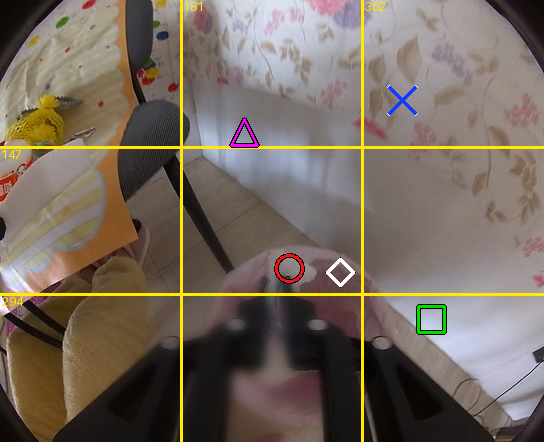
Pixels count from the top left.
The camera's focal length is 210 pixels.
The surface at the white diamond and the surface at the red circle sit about 21.4 cm from each other.
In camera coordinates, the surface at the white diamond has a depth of 31.6 cm.
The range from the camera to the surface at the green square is 42.7 cm.
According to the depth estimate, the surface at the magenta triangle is 62.5 cm from the camera.
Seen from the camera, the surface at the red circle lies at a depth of 12.8 cm.
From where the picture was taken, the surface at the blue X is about 24.2 cm away.
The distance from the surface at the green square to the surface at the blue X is 54.8 cm.
